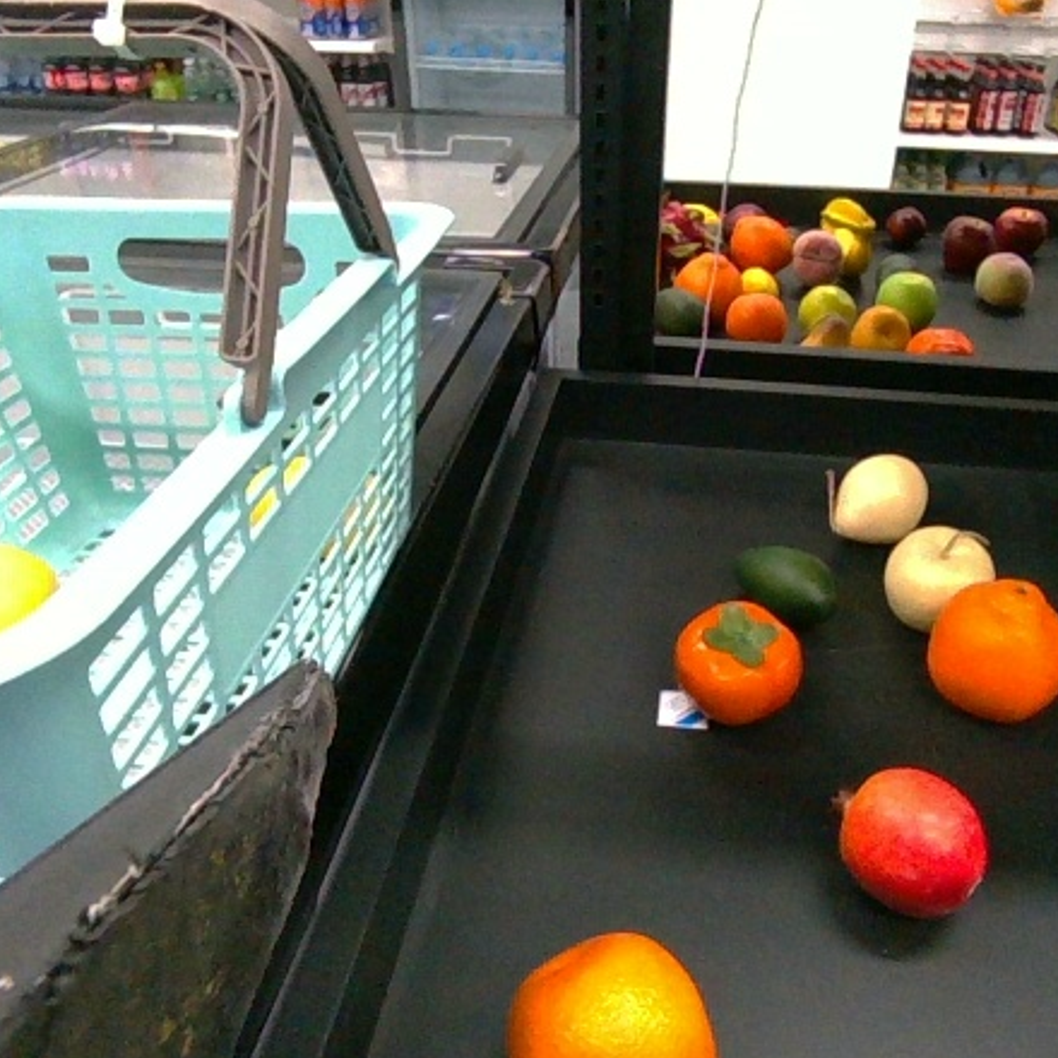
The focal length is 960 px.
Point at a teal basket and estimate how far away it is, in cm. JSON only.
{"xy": [147, 390], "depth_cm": 55.2}
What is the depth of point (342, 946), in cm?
43.7
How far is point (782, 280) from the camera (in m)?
1.450
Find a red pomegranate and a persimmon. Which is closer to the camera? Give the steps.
Red pomegranate: at (912, 842), depth ≈ 51.3 cm
Persimmon: at (736, 662), depth ≈ 63.8 cm
Compare the depths: 51.3 < 63.8
Closer to the camera: red pomegranate
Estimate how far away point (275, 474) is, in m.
0.338
